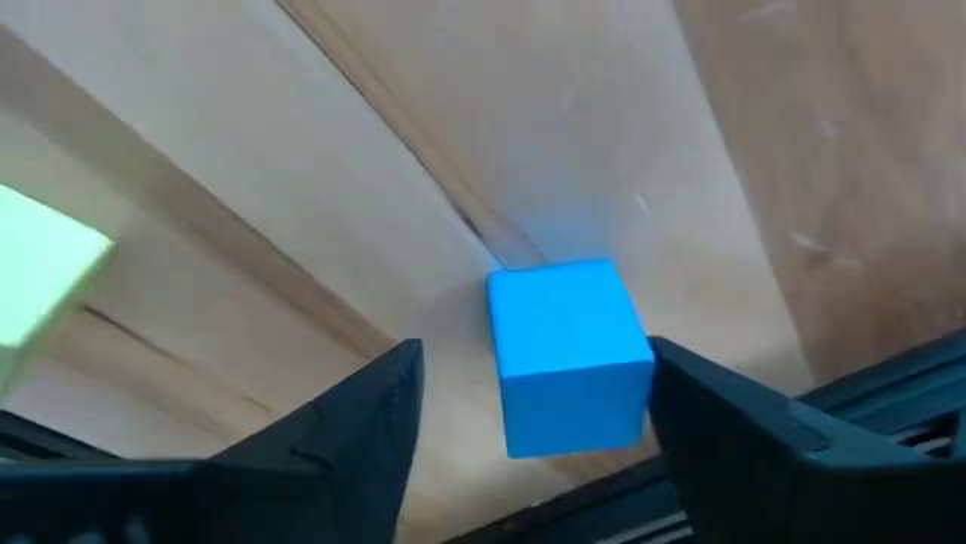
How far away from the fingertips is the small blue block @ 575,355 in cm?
1.8

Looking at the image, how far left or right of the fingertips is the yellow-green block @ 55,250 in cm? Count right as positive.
-9.1

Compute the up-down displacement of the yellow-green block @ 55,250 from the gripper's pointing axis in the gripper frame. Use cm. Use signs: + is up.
2.8

